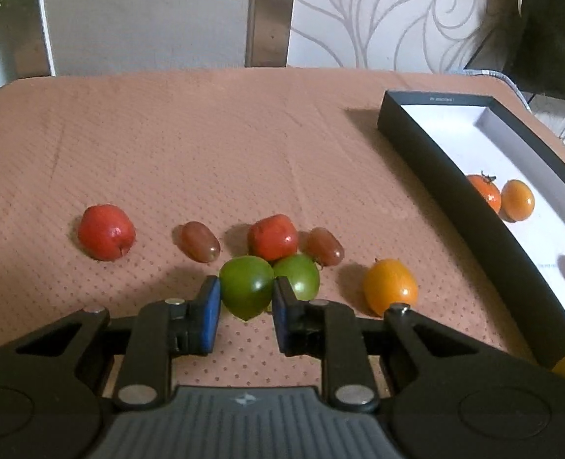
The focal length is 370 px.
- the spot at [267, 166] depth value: 11.5 in
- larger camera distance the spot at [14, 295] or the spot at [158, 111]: The spot at [158, 111]
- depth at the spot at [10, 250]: 7.8 in
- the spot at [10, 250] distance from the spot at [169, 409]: 8.5 in
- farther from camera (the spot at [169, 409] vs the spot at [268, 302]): The spot at [268, 302]
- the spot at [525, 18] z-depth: 19.2 in
